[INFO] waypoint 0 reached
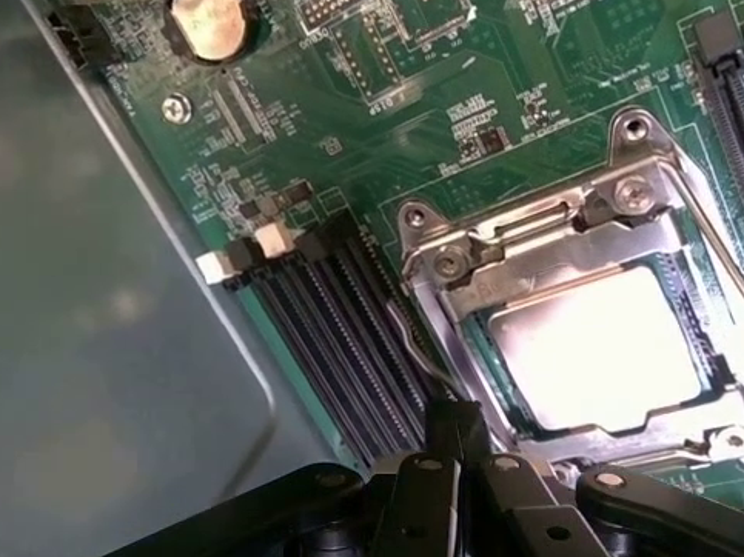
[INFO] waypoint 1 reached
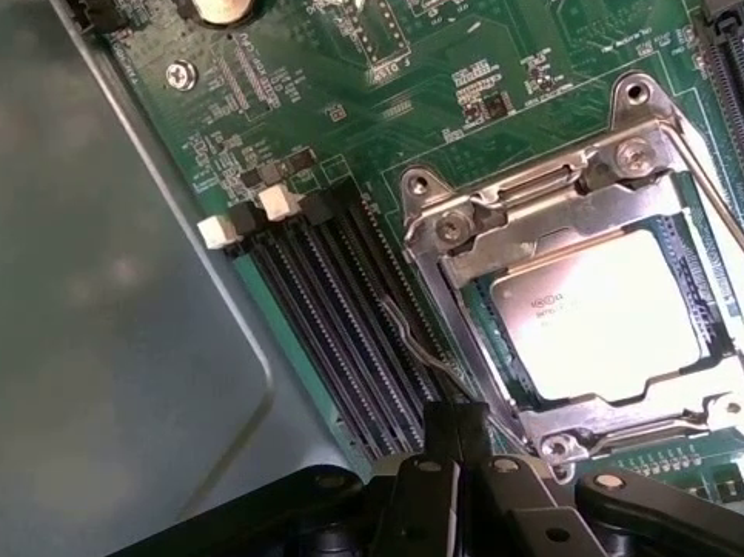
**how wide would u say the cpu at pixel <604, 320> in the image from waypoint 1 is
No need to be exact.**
0.04 m.

